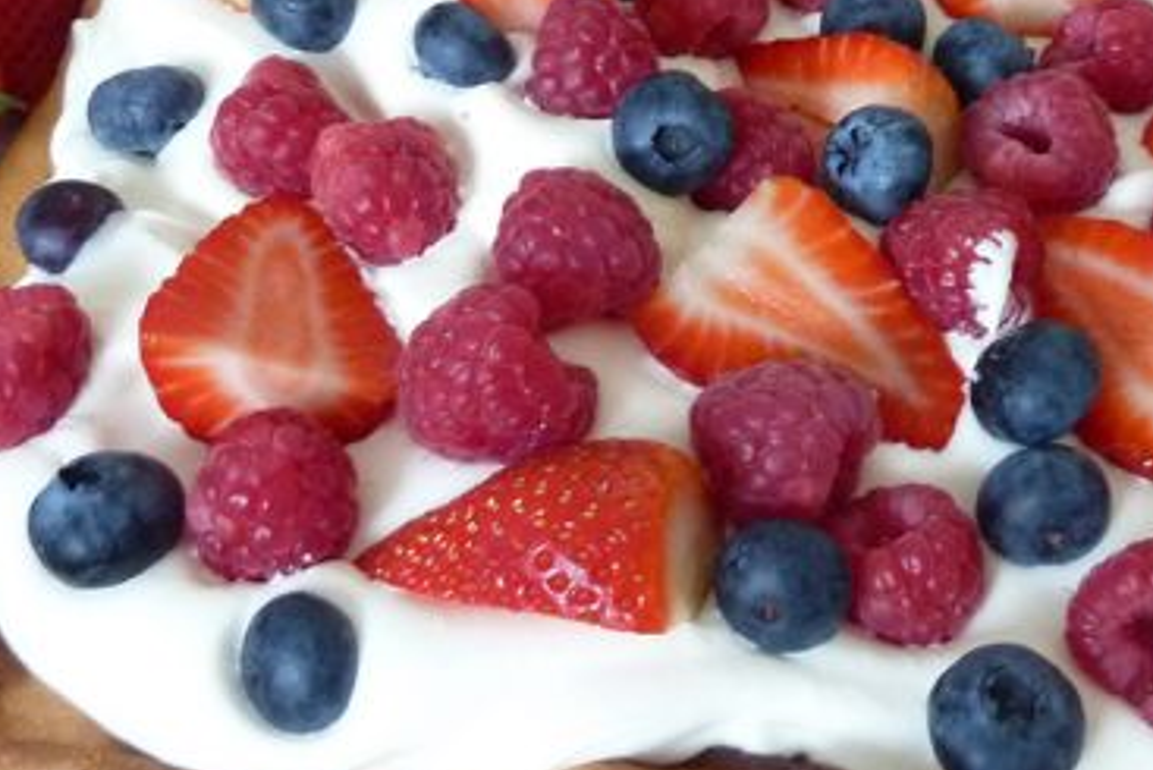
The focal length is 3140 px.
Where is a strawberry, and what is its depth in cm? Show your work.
Location: (567, 539)
Opposite edges: (356, 557), (714, 526)
Span in pixels = sqrt((714 - 356)**2 + (557 - 526)**2) = 359 px
Actual span ~ 3.6 cm
Depth = focal length * actual span / span in pixels = 3140 * 3.6 / 359 = 31.5 cm
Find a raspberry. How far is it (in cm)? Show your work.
Location: (491, 381)
Opposite edges: (406, 350), (592, 419)
Span in pixels = sqrt((592 - 406)**2 + (419 - 350)**2) = 198 px
Actual span ~ 2.0 cm
Depth = focal length * actual span / span in pixels = 3140 * 2.0 / 198 = 31.7 cm
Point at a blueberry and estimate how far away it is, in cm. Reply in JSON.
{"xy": [1006, 724], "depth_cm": 30.9}
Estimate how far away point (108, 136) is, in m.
0.374
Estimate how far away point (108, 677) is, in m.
0.320
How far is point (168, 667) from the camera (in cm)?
31.8
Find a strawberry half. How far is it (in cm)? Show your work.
Location: (802, 309)
Opposite edges: (689, 259), (959, 378)
Span in pixels = sqrt((959 - 689)**2 + (378 - 259)**2) = 295 px
Actual span ~ 3.2 cm
Depth = focal length * actual span / span in pixels = 3140 * 3.2 / 295 = 34.1 cm
